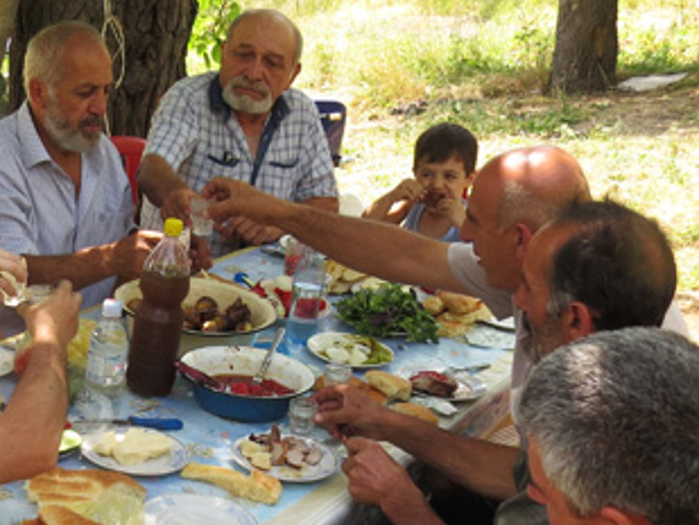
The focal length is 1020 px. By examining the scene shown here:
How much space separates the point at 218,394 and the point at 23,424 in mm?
927

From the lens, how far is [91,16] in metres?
5.28

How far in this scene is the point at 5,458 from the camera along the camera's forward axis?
1.89 metres

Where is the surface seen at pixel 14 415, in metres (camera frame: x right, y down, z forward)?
(-0.67, 0.31, 1.97)

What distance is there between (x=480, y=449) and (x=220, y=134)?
2.84m

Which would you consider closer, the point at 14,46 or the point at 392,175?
the point at 14,46

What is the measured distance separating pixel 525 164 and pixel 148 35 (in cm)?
299

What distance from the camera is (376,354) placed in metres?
3.51

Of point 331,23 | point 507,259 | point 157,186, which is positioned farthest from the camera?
point 331,23

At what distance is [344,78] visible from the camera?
50.4 feet

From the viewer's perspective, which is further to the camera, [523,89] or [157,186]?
[523,89]

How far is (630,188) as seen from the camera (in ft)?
33.3

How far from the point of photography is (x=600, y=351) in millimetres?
1740

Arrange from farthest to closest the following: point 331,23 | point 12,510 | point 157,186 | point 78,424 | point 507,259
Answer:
point 331,23
point 157,186
point 507,259
point 78,424
point 12,510

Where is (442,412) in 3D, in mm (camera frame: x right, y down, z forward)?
(266, 453, 3157)

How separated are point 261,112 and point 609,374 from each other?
375cm

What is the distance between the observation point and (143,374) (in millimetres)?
2941

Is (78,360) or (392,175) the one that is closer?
(78,360)

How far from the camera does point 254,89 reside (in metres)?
5.14

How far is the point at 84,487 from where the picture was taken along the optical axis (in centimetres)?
230

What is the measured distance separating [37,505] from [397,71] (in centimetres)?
1300

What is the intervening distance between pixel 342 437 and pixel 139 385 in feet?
2.04

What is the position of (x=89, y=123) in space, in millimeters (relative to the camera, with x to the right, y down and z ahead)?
(-1076, -581, 4172)
